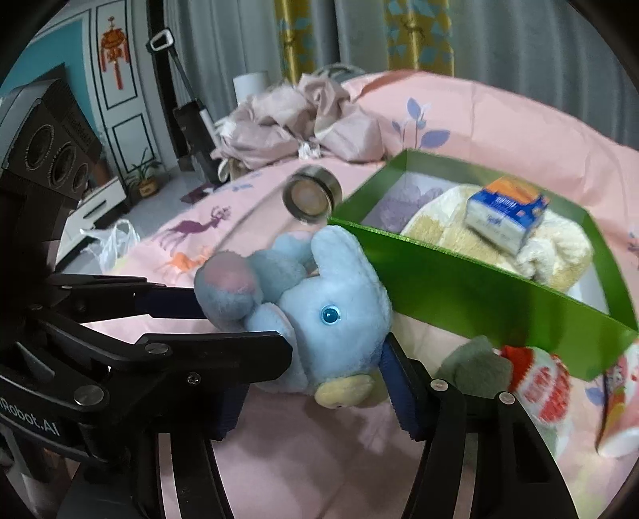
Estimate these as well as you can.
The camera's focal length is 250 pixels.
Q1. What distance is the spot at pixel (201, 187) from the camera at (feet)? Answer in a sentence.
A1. It's 4.8 feet away.

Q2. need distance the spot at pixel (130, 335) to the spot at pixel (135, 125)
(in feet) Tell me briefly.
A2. Around 7.4 feet, point to point.

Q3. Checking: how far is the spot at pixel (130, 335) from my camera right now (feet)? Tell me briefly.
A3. Roughly 0.6 feet.

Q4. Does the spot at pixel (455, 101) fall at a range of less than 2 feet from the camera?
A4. Yes

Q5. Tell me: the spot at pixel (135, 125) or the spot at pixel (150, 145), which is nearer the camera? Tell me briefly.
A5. The spot at pixel (135, 125), it seems.

